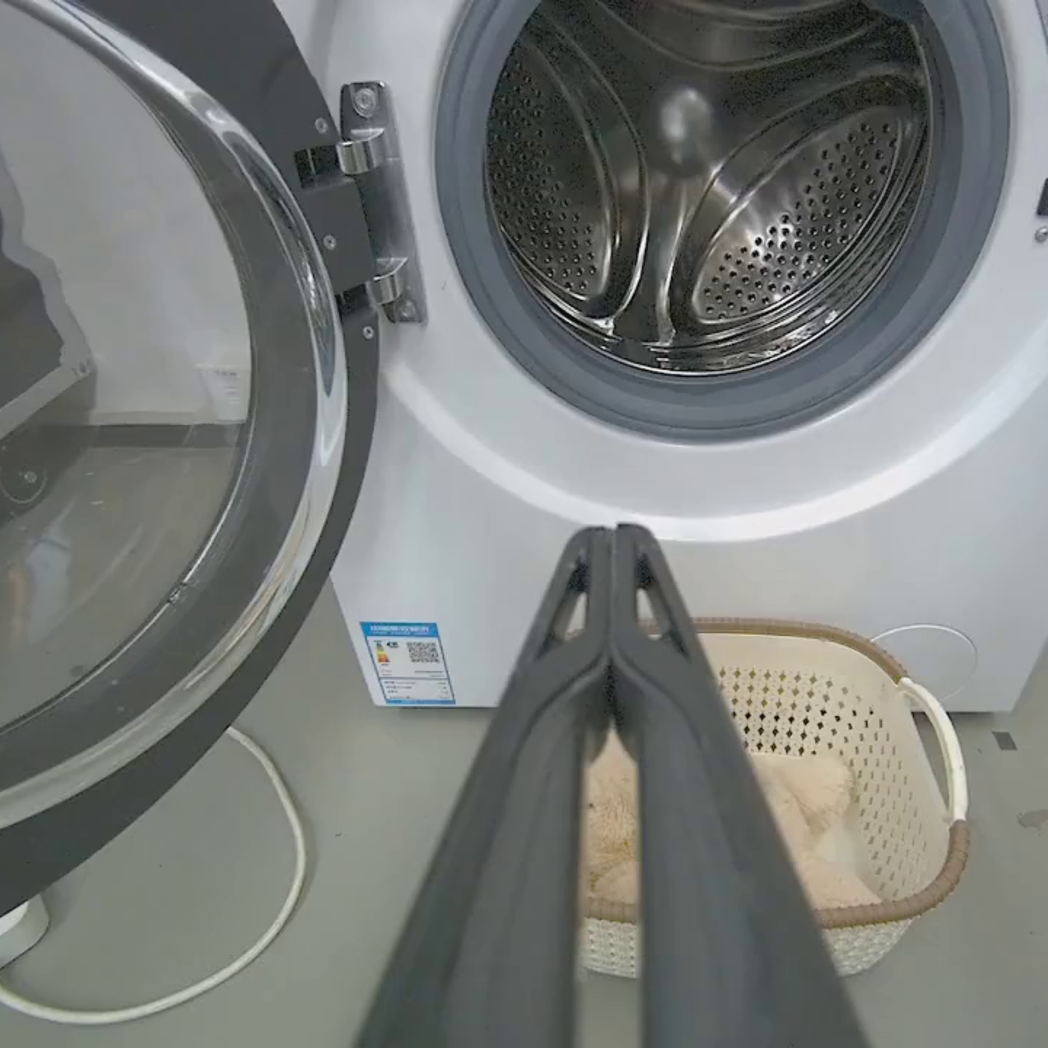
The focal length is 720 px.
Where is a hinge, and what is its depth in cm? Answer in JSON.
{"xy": [367, 118], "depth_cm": 40.4}
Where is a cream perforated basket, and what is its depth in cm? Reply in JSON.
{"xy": [820, 689], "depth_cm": 59.8}
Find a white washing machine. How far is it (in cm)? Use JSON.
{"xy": [801, 366], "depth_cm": 49.9}
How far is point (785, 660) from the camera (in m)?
0.597
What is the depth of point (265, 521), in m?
0.362
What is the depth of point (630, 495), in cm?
54.7
